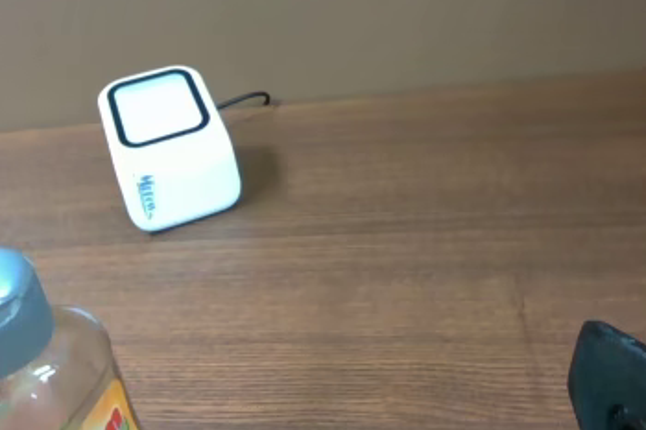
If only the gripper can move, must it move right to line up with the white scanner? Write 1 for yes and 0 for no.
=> 0
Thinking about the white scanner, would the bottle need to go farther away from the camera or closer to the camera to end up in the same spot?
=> Farther.
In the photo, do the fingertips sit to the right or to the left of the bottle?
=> Right.
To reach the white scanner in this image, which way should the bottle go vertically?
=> Up.
